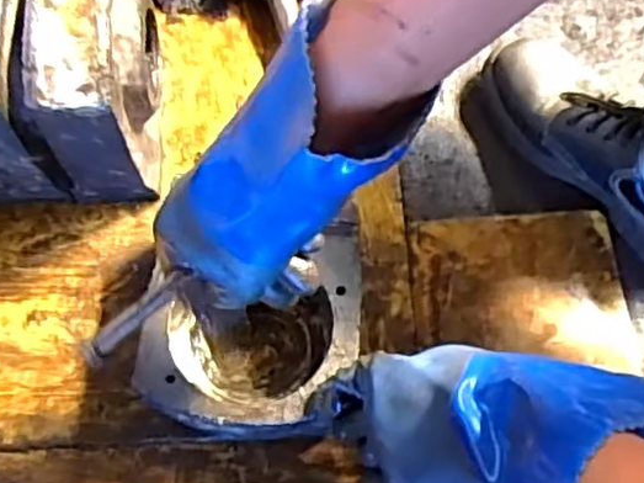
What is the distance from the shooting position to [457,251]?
2.316 feet

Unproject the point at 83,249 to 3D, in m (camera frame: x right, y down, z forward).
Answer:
(-0.213, 0.007, 0.701)

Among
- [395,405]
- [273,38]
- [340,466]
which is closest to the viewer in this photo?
[395,405]

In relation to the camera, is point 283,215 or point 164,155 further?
point 164,155

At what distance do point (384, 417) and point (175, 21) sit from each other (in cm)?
48.5

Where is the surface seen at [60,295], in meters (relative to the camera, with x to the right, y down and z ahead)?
(-0.227, 0.047, 0.683)

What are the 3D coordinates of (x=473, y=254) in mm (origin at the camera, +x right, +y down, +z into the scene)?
(134, 11, 705)

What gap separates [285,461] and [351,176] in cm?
36.9

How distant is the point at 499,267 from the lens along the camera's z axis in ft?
2.30

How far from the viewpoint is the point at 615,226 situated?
71.8 centimetres

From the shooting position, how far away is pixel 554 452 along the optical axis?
15.93 inches

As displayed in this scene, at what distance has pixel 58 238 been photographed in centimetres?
70.3

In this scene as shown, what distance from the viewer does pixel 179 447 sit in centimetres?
63.9

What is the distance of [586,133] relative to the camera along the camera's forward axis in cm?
66.9

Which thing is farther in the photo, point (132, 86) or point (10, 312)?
point (10, 312)

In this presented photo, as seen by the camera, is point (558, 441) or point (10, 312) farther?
point (10, 312)

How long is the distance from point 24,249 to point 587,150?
497 millimetres

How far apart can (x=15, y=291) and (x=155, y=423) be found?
17.3 cm

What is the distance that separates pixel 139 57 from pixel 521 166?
0.36m

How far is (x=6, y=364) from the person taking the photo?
2.159 ft

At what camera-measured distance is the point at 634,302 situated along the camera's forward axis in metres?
0.70

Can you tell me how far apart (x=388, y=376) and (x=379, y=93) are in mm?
214

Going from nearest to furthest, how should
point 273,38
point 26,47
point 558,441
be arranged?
1. point 558,441
2. point 26,47
3. point 273,38
